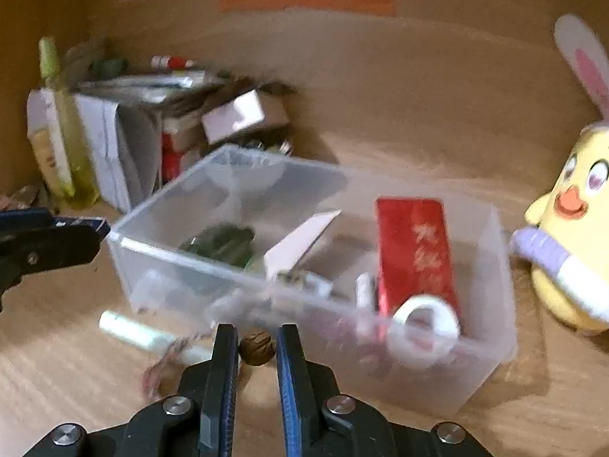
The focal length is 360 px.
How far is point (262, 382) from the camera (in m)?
0.222
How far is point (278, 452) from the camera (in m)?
0.182
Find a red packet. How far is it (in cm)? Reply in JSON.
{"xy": [414, 252], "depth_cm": 23.3}
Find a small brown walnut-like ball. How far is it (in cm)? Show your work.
Position in the image: (257, 346)
Opposite edges: (257, 329), (257, 366)
Size in pixels = 366 - 329 = 37 px
Physical size ≈ 1.4 cm
Distance = focal length * physical size / size in pixels = 360 * 1.4 / 37 = 13.6 cm
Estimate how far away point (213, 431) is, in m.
0.068
